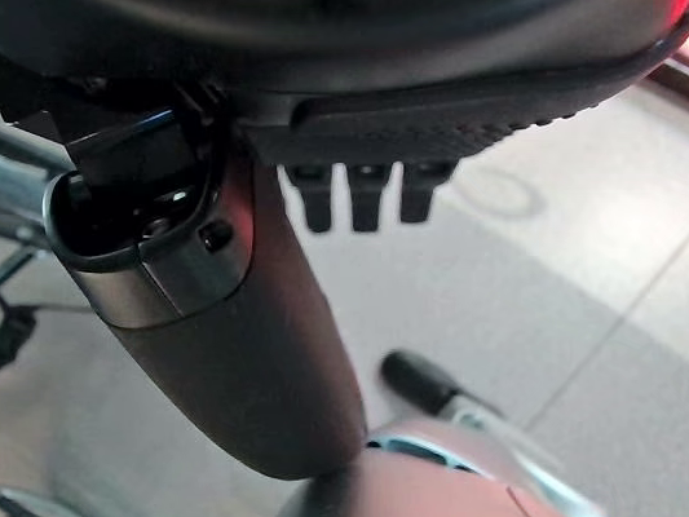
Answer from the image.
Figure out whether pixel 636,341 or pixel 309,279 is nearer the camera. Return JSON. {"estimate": "pixel 309,279"}
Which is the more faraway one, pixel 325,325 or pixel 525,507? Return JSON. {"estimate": "pixel 525,507"}
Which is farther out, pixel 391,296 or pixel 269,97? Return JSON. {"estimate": "pixel 391,296"}
